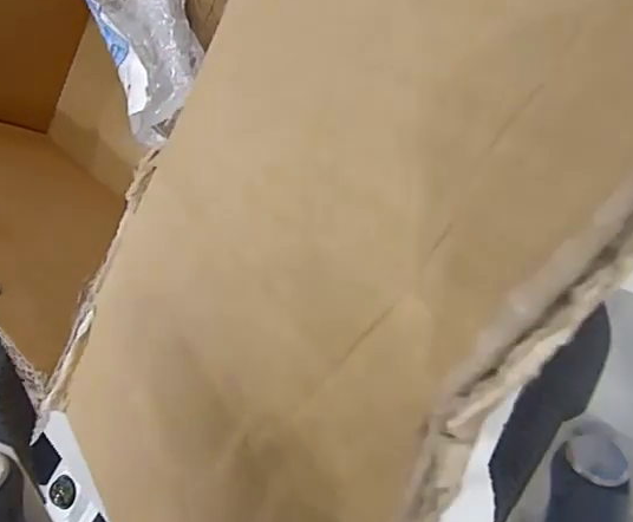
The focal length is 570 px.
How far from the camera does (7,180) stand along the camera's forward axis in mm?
344

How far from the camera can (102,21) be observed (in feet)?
1.147

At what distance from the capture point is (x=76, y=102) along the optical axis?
1.414 ft

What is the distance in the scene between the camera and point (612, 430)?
0.081 m

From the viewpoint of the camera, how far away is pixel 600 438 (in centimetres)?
7.9

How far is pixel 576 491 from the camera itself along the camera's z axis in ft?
0.245

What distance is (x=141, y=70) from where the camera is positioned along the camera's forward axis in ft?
1.122

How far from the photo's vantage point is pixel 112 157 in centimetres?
40.6

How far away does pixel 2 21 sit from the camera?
15.31 inches
